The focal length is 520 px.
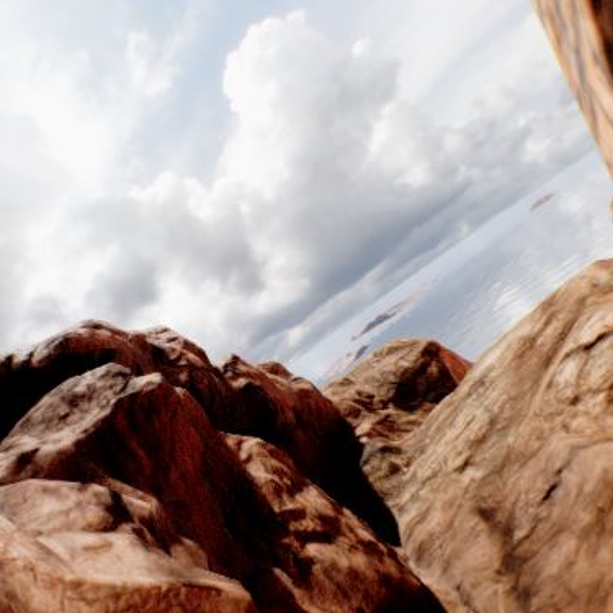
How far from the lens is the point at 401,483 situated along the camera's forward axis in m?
18.0

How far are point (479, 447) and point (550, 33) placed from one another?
381 inches

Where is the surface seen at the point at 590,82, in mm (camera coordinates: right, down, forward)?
(3119, -2429, 6720)

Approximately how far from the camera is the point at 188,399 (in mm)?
14712

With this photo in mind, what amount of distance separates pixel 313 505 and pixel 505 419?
5464 mm

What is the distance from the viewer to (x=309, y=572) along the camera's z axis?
9.87 metres

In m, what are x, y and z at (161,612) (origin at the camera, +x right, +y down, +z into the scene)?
(-0.73, 1.54, 2.38)

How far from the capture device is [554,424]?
1156 centimetres

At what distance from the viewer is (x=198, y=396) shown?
57.8 feet

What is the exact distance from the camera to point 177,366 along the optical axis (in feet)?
59.9

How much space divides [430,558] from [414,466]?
5.01 m

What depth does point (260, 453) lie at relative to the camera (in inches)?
567

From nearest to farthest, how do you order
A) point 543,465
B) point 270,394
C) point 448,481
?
point 543,465 → point 448,481 → point 270,394

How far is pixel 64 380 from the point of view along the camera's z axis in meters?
13.0

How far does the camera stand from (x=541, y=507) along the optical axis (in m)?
9.69

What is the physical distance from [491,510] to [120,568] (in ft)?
34.8

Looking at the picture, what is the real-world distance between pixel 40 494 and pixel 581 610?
6845 mm

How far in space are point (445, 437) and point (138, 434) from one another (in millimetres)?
10295

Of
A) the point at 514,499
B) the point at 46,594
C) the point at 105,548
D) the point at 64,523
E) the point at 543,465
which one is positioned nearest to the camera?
the point at 46,594

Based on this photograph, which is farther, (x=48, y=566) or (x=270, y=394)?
(x=270, y=394)

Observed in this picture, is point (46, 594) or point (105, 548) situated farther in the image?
point (105, 548)

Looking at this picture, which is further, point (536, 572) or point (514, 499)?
point (514, 499)

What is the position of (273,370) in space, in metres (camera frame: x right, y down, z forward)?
(-1.94, 3.68, 28.48)
